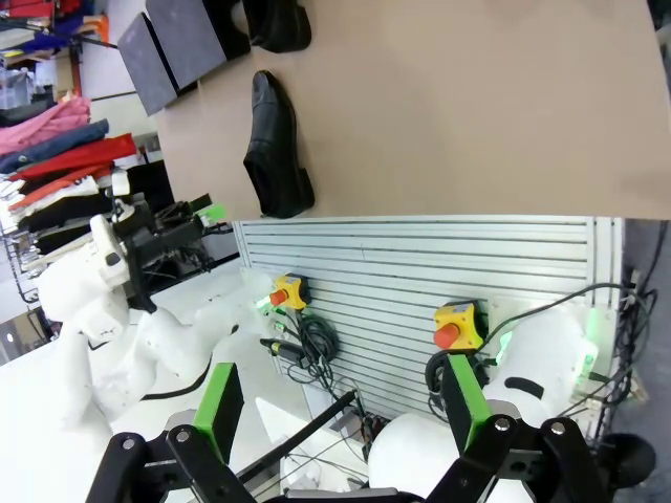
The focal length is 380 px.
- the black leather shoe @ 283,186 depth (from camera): 64cm.
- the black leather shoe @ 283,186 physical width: 9cm.
